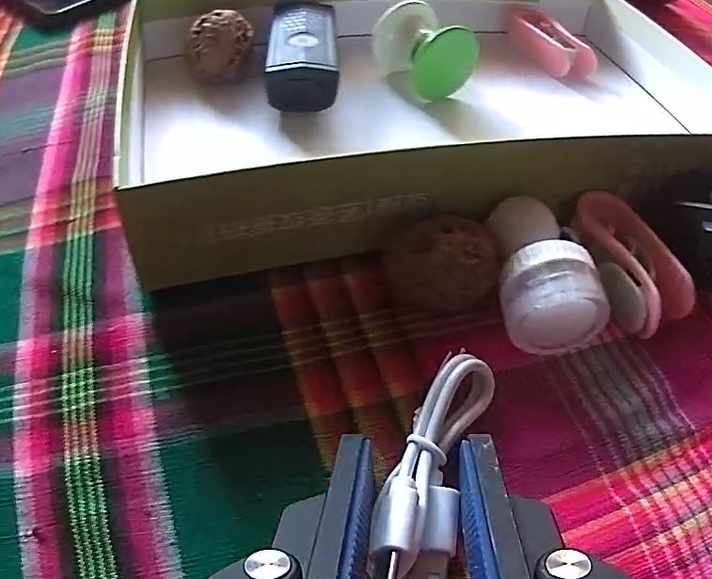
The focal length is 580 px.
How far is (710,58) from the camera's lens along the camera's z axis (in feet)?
1.029

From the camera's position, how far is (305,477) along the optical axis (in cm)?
12.5

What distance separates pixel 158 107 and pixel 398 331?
137mm

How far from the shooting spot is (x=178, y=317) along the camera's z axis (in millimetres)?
153

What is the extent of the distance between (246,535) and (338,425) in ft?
0.112

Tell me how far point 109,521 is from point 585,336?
124 millimetres

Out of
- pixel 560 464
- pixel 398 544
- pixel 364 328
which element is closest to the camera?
pixel 398 544

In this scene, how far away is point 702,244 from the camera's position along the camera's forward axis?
0.150m

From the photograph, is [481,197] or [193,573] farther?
[481,197]

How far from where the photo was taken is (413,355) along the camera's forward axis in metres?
0.148

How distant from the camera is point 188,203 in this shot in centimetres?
13.5

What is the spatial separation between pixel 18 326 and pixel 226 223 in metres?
0.070

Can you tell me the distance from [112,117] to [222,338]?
0.402 ft

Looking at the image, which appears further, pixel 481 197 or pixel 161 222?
pixel 481 197

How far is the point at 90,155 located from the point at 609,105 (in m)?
0.223

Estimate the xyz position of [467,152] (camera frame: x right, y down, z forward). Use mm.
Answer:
(29, -36, 147)

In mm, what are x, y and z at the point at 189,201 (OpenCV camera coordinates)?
(-40, -21, 135)

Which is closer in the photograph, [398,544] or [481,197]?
[398,544]

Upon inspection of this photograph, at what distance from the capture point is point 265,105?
0.216 metres

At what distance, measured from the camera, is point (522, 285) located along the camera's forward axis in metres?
0.140

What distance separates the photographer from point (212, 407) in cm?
13.6

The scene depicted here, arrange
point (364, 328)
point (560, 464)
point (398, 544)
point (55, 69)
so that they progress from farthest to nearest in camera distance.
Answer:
point (55, 69) → point (364, 328) → point (560, 464) → point (398, 544)

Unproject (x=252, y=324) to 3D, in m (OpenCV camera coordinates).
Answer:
(-0.028, 0.009, 0.152)
